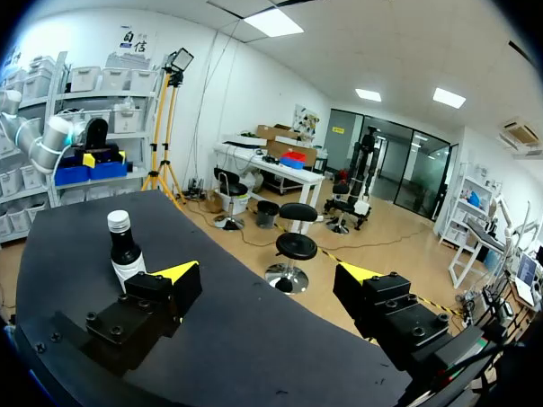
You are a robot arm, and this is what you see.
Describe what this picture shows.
A wide-angle view of a workshop-like room shows black gripper jaws with yellow parts over a dark table holding a small dark bottle, with shelves of bins, a yellow tripod, black stools and a cluttered white table behind.

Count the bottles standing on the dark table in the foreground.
Just one.

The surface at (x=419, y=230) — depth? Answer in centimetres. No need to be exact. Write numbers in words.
three hundred centimetres

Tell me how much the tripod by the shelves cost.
The photo can't tell me what the tripod cost.

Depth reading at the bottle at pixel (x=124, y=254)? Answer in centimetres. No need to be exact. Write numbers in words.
twenty-five centimetres

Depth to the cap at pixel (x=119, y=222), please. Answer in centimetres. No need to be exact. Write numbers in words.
twenty-three centimetres

